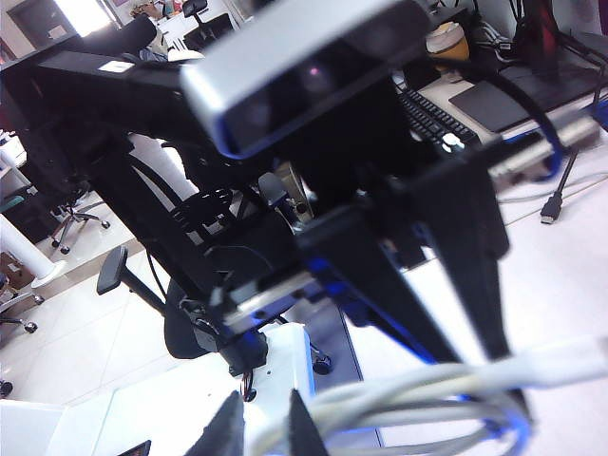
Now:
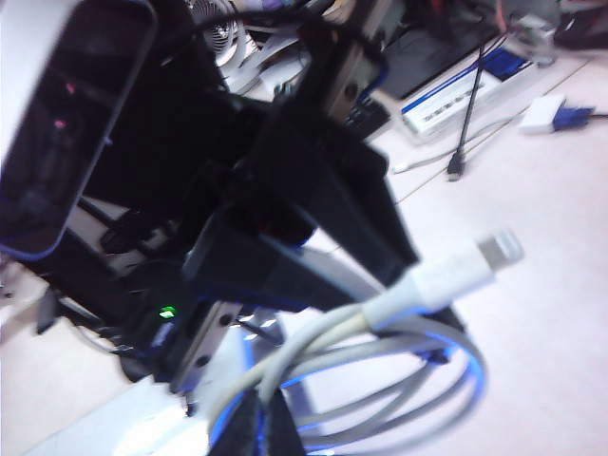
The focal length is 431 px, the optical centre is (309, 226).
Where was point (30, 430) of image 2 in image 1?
[62, 383]
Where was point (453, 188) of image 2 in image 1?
[546, 231]
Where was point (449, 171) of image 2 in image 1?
[543, 213]
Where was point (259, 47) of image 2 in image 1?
hidden
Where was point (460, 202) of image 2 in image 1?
[552, 247]
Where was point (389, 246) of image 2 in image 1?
moved
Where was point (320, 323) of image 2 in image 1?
moved
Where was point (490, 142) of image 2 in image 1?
[591, 192]
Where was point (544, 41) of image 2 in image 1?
out of view
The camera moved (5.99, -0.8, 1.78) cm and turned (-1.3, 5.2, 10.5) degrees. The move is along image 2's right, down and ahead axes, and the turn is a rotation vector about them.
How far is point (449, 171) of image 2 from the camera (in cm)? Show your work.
Match in image 1: (543, 213)
Lens distortion: small
Corrected for the turn = (543, 213) rotated by (1.3, -5.2, -10.5) degrees = (488, 167)
Shift in x = 488 − 449 = 39 px
Pixels from centre = 488 − 309 = 179 px
Depth = (focal length × move right − pixels from centre × move ahead) / shift = (431 × 5.99 − 179 × 1.78) / 39 = (2581.69 − 318.62) / 39 = 2263.07 / 39 = 58.0 cm
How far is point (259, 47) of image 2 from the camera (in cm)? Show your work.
Match in image 1: hidden, so can't triangulate
Estimated depth ≈ 134.1 cm
